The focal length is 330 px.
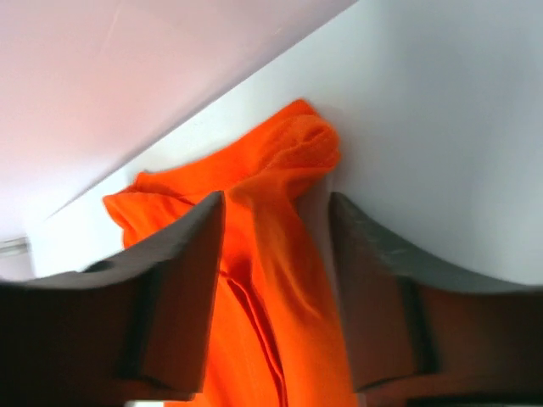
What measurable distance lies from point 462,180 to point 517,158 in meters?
0.023

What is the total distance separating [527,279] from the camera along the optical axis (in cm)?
13.2

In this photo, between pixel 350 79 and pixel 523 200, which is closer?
pixel 523 200

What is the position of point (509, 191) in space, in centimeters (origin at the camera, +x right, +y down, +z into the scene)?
(10.1, -1.1, 13.6)

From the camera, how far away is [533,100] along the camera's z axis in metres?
0.132

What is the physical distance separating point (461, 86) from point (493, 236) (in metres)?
0.072

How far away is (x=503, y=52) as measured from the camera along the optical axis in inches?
5.47

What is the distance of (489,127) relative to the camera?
142mm

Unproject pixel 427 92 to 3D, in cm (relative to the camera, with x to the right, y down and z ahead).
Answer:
(7.6, -6.2, 16.0)

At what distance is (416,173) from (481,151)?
3.0 centimetres

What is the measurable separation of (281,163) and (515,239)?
4.54 inches

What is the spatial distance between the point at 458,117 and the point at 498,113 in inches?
0.64

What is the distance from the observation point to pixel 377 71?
0.173 meters

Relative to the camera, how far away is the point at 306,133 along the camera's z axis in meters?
0.179

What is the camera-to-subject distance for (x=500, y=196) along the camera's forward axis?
5.47 inches

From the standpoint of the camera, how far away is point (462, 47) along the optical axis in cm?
14.9

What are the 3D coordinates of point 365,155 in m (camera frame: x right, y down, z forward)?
(0.050, -0.033, 0.181)

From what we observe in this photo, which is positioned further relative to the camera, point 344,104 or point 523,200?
point 344,104

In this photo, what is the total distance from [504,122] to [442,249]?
0.206ft

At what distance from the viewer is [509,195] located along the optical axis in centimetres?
13.6
